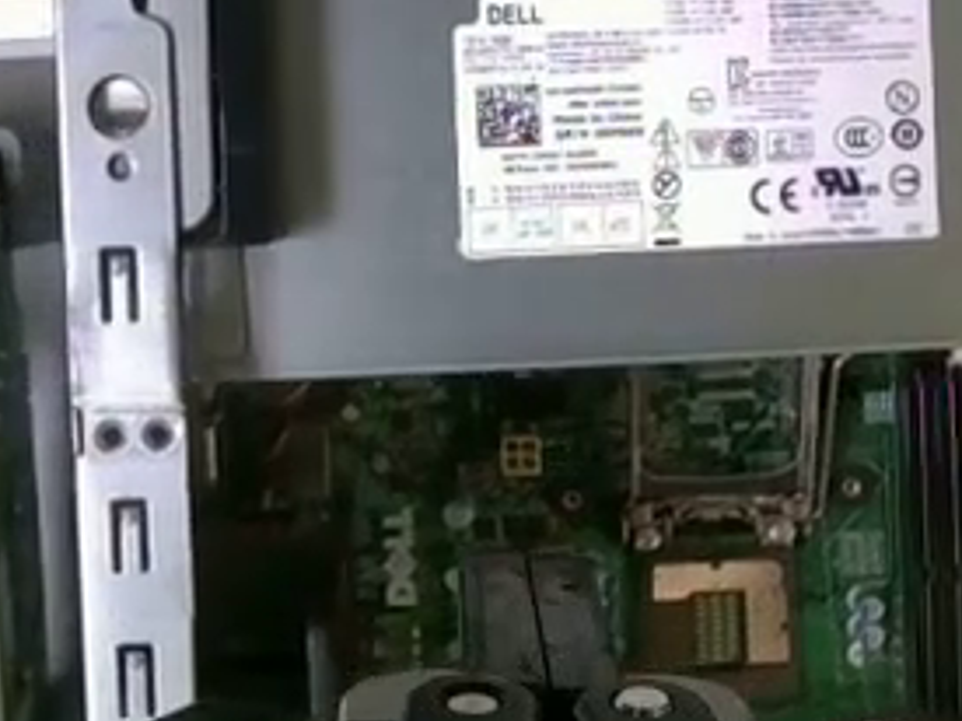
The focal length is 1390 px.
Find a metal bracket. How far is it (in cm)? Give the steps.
Pixel: (117, 50)
Endpoints: (69, 282), (181, 278)
Apparent span = √((181 − 69)² + (282 − 278)²) = 112 px
Physical span ≈ 1.7 cm
Distance from the camera = focal length × physical span ÷ apparent span = 1390 × 1.7 ÷ 112 = 21.1 cm
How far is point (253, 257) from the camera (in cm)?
22.2
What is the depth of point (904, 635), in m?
0.369
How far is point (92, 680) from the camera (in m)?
0.209
